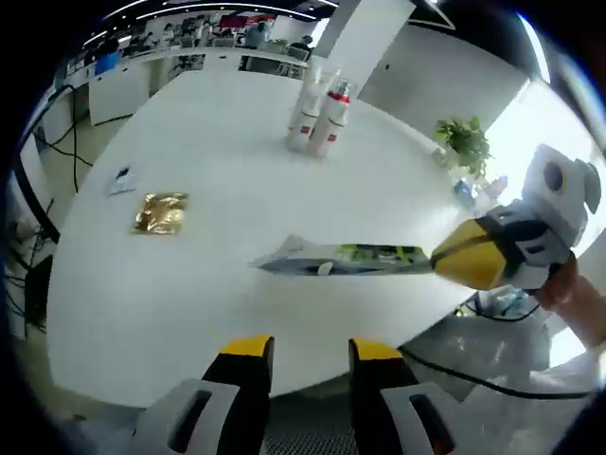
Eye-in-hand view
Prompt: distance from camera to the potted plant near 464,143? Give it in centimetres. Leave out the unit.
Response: 71.0

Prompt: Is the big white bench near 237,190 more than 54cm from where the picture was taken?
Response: no

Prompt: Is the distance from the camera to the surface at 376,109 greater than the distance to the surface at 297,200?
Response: yes

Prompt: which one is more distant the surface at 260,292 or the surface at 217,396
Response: surface at 260,292

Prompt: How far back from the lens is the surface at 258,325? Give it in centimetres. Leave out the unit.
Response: 17.3

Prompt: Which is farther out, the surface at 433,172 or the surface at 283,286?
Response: surface at 433,172

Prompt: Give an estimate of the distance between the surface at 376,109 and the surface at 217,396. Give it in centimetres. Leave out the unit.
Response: 135.0

